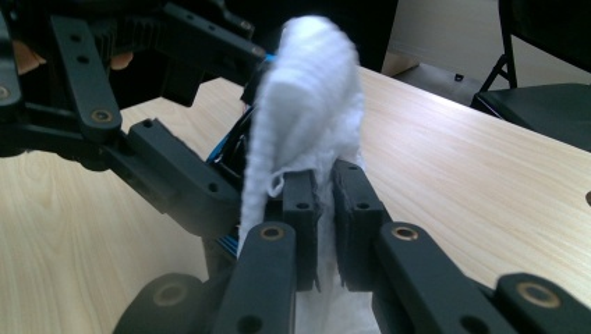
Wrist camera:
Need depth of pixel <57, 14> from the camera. 100 mm
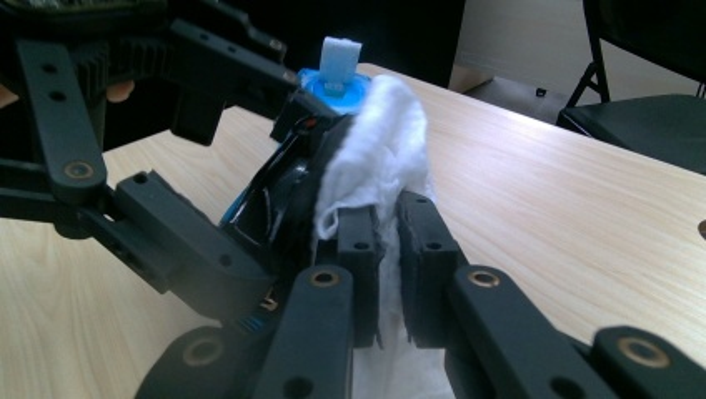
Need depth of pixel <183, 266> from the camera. 81 mm
